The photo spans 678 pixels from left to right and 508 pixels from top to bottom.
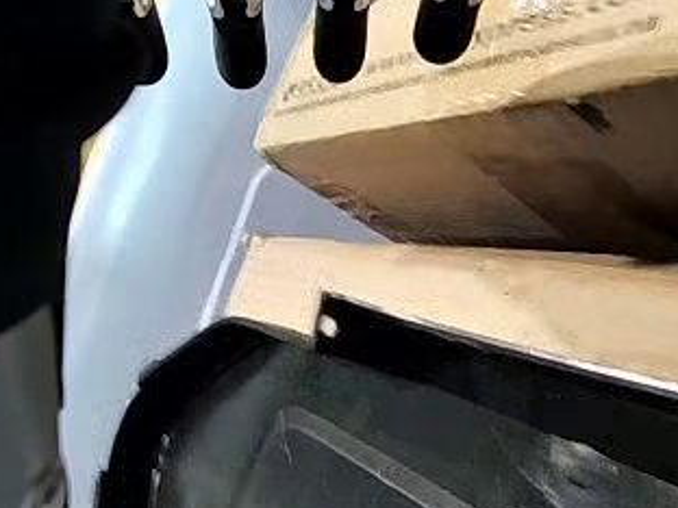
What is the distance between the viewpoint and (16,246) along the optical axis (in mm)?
61

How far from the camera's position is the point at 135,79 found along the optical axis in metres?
0.065

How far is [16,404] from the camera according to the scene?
0.071 meters

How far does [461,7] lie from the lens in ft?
0.494

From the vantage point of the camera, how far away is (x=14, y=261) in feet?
0.202

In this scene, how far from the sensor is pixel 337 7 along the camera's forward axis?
16.1 centimetres

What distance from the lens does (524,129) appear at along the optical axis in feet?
0.625

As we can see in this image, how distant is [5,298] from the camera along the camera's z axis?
0.063m
